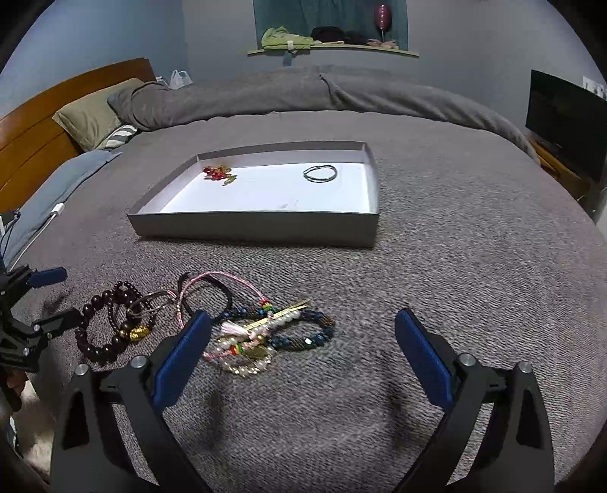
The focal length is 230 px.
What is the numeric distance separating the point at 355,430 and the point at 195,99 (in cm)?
108.4

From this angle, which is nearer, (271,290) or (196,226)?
(271,290)

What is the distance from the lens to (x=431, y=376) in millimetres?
68

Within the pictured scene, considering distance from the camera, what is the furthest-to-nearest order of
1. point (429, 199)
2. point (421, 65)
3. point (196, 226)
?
point (421, 65) → point (429, 199) → point (196, 226)

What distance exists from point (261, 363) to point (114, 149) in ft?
3.878

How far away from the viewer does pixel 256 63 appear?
5.595 feet

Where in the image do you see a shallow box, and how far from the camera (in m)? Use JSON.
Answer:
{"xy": [258, 227], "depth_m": 0.207}

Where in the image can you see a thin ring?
[321,172]

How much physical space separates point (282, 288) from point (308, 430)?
0.105 meters

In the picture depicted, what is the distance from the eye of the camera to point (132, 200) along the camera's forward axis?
34.8 cm

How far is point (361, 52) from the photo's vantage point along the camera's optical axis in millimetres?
1530

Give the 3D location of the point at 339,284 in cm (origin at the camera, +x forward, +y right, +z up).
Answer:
(17.3, 2.9, -2.7)

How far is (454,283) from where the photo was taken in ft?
0.519

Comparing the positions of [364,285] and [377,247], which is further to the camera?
[377,247]

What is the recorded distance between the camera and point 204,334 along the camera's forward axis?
101 millimetres

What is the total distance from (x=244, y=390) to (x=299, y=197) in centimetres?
21.5

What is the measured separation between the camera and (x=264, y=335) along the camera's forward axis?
0.136 metres

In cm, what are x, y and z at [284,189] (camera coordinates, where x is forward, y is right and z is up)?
(29.4, -2.1, 7.7)

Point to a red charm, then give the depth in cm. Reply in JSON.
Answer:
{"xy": [216, 173], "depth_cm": 35.2}

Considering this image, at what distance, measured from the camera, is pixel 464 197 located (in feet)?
0.825
